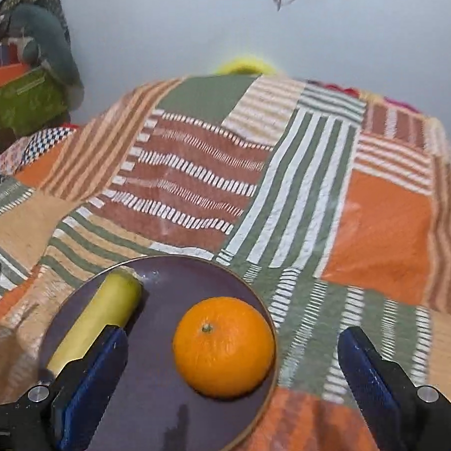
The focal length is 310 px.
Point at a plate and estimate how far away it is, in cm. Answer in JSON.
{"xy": [140, 431], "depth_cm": 17.8}
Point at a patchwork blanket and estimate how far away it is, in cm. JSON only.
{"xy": [380, 231], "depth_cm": 31.4}
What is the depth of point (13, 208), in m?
0.365
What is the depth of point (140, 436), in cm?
17.4
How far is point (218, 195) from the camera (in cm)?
37.6
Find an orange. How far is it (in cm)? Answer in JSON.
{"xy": [224, 346], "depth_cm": 17.9}
